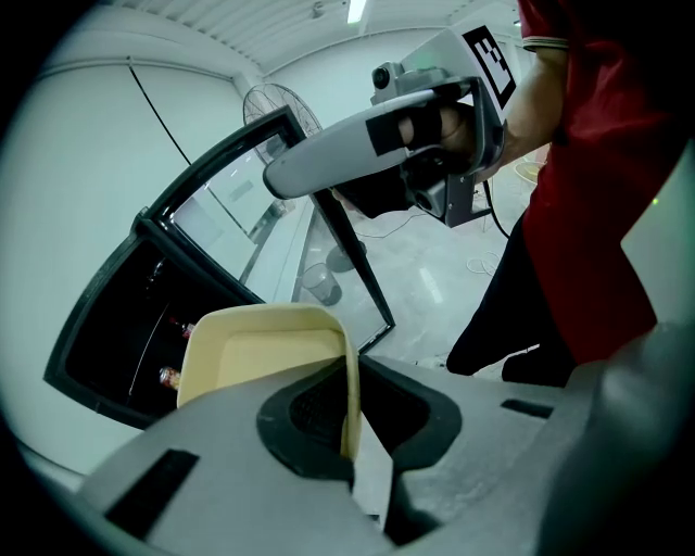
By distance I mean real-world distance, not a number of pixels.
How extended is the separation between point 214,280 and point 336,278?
0.408m

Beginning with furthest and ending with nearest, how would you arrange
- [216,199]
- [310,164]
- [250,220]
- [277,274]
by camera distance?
1. [277,274]
2. [250,220]
3. [216,199]
4. [310,164]

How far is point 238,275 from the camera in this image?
15.65 inches

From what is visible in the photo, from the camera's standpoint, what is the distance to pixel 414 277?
3.696 ft

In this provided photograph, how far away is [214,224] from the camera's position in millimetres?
306

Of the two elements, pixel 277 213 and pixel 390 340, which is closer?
pixel 277 213

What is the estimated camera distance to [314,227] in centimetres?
46.2

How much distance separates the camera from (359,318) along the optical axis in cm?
81.9

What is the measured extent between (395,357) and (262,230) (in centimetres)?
88.7

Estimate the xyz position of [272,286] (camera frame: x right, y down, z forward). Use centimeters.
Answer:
(-23.9, 2.8, 48.2)

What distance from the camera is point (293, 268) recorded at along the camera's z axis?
505 millimetres

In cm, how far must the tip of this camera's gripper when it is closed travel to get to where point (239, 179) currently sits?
40.8

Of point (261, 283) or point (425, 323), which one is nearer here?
point (261, 283)

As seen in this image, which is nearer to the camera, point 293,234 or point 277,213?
point 277,213

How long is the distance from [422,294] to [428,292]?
39 mm

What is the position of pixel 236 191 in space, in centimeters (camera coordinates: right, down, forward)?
(-25.2, -19.3, 30.0)

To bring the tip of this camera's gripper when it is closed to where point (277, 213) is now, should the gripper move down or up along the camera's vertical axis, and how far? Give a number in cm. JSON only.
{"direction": "up", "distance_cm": 21.8}

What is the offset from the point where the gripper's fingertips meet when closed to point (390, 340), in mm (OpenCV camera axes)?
(241, 325, 817)

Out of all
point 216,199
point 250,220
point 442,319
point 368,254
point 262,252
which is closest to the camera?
point 216,199

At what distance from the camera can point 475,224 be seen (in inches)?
46.22

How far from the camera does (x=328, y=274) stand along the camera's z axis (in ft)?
1.998

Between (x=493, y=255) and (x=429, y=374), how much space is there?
134.0 cm

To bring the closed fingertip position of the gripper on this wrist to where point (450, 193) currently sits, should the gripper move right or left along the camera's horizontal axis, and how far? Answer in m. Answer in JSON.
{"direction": "right", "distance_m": 0.061}

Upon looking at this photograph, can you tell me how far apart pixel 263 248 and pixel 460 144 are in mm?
449

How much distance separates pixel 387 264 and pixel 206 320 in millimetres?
1260

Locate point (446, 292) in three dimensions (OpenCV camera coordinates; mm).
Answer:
(629, 99, 957)

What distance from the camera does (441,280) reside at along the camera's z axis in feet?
3.350
